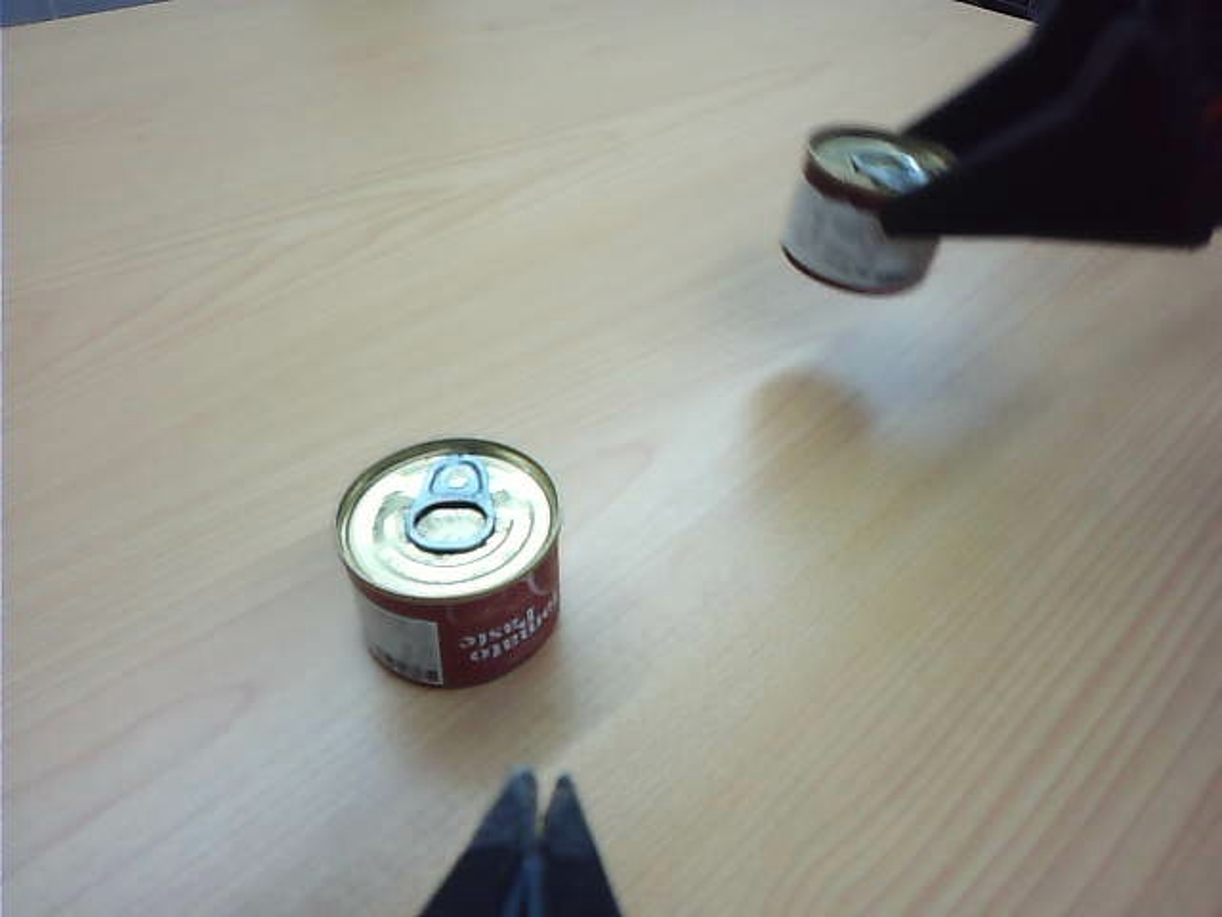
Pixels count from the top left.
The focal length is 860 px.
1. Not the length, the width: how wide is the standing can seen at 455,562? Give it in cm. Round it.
5 centimeters.
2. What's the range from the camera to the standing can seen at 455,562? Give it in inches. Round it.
8 inches.
